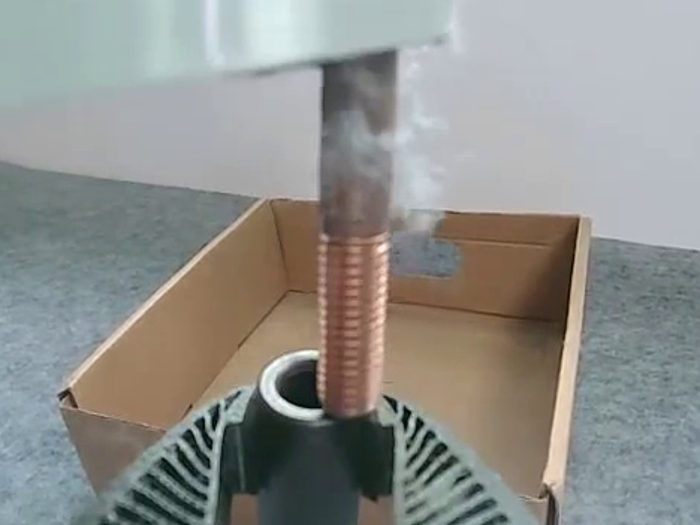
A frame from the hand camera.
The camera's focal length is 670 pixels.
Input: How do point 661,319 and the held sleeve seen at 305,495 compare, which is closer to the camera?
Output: Closer: the held sleeve seen at 305,495
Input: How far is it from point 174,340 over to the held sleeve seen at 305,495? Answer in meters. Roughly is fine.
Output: Estimated: 0.22 meters.
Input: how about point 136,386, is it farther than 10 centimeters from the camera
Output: Yes.
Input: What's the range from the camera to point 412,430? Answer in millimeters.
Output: Close to 110 millimeters.
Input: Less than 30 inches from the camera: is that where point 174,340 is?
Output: Yes.
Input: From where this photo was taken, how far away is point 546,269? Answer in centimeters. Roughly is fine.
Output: 36 centimeters, roughly.
